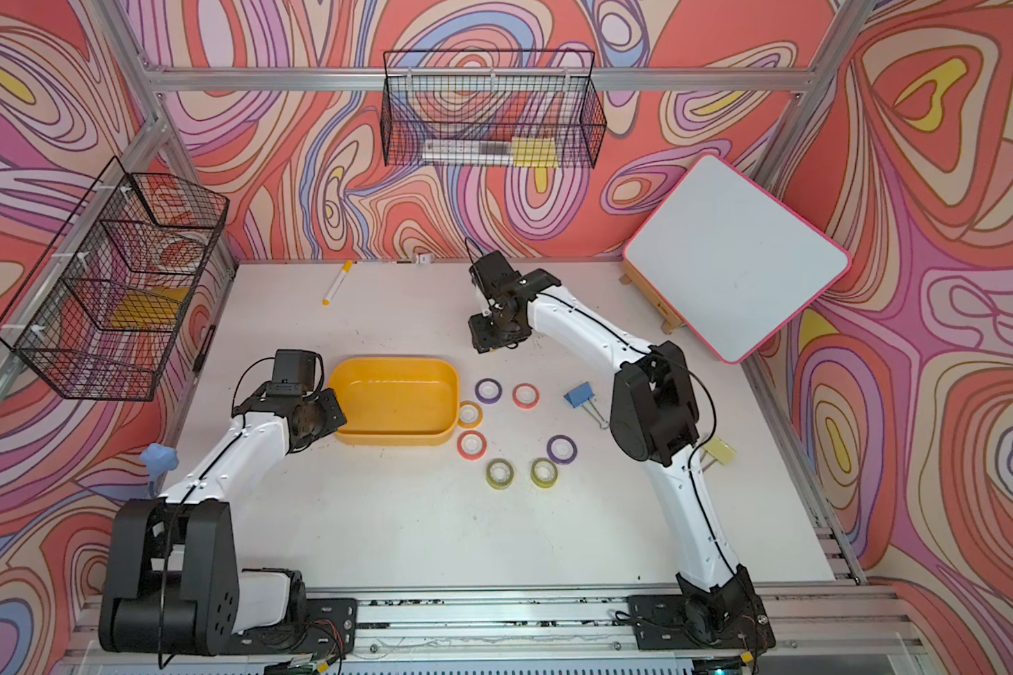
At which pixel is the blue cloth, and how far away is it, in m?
(159, 459), 0.670 m
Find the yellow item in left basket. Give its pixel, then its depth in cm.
(149, 307), 72.5 cm
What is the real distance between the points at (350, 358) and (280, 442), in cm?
38.1
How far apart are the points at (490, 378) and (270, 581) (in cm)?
53.2
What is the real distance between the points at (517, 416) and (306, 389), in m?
0.423
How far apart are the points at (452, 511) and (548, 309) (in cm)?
40.2
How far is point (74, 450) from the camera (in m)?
0.767
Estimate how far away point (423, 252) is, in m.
1.238
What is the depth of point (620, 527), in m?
0.846
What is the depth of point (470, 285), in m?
0.897
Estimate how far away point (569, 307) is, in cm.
69.1
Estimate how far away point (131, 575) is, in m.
0.420
